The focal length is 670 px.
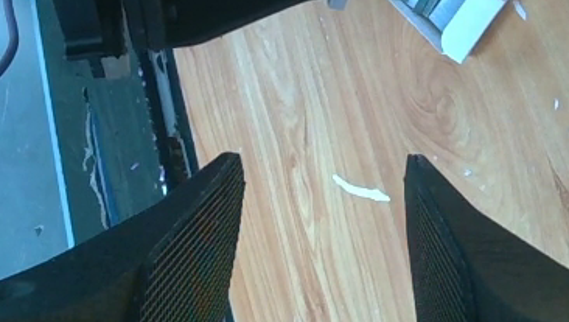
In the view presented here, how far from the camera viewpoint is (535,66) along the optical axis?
0.235 meters

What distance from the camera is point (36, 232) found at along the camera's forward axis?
0.542 m

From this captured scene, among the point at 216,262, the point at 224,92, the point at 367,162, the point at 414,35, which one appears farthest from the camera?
the point at 224,92

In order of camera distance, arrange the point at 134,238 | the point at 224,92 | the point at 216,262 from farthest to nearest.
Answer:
1. the point at 224,92
2. the point at 216,262
3. the point at 134,238

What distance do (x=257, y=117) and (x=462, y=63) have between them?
127 millimetres

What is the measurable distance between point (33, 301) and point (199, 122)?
32.0 cm

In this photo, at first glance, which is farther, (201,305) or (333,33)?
(333,33)

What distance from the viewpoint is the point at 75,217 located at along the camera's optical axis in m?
0.494

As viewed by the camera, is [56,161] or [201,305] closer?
[201,305]

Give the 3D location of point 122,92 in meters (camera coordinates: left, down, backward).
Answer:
(0.106, -0.046, -0.451)

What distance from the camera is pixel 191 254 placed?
10.2 centimetres

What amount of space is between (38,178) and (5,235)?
80 mm

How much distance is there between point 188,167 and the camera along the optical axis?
1.314ft

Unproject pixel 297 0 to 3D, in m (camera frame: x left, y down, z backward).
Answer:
(-0.005, -0.055, -0.224)

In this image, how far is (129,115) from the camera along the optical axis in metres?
0.446

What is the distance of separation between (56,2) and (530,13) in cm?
16.1

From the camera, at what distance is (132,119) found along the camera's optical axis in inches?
17.48

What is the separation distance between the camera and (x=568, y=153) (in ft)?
0.749

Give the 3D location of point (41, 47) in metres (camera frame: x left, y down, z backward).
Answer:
(0.188, -0.090, -0.534)

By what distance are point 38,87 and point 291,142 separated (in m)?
0.288

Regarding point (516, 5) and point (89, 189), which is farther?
point (89, 189)

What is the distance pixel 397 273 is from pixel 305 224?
0.189 feet

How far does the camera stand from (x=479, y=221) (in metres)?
0.102
